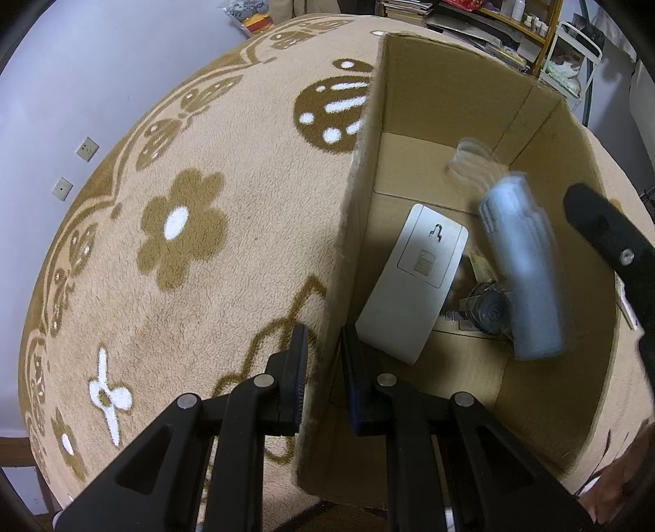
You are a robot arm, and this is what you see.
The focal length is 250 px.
### What is the distance between the camera and the spot at 508,361? Roughly is fine.
I'd say 15 centimeters.

### What distance separates the spot at 130,209 from the camera? Roughly is fine.
Around 23 centimeters.

### Is the camera closer to the black-headed key at pixel 487,307 than to the spot at 454,174?
Yes.

### between the spot at 488,316 and the spot at 415,226 which is further from camera
The spot at 415,226 is more distant.

### Can you measure the spot at 398,214 to the open brown cardboard box at pixel 450,102? Roughly is fine.
They're about 10 centimeters apart.

### How far is the open brown cardboard box at pixel 450,102 from me, looking through this camera? Roughly is fine.
That's 15 centimeters.

### What's the 3D distance the black-headed key at pixel 487,307 to the spot at 415,226? Roughly is fine.
My estimate is 8 centimeters.

### Q: distance between the spot at 385,219 and the spot at 488,316? Roughly is fine.
Looks like 10 centimeters.

